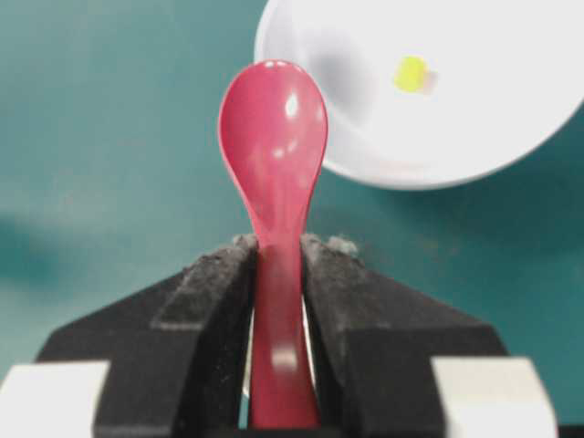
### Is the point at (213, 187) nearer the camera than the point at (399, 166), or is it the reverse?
The point at (399, 166)

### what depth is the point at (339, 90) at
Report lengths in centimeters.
30.7 centimeters

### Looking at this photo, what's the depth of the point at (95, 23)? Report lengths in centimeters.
40.0 centimeters

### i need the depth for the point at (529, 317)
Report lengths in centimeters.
27.7 centimeters

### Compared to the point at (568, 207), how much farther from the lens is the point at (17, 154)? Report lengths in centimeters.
9.0 centimeters

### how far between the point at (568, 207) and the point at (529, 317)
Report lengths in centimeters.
5.8 centimeters

